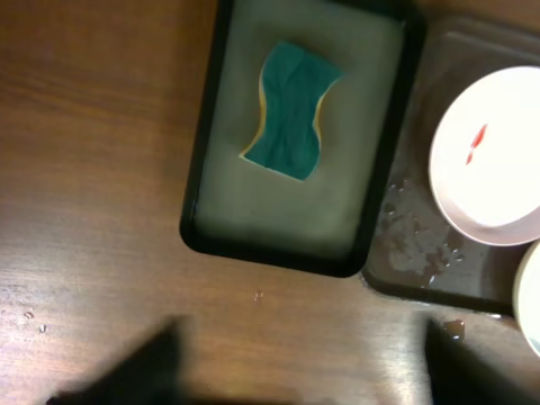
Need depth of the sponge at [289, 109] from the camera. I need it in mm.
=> about 340 millimeters
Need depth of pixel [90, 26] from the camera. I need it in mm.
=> about 359 millimeters
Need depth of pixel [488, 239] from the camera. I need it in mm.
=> about 381 millimeters
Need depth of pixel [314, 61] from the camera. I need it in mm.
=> about 332 millimeters
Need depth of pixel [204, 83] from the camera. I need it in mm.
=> about 367 millimeters
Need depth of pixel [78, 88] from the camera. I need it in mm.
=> about 369 millimeters
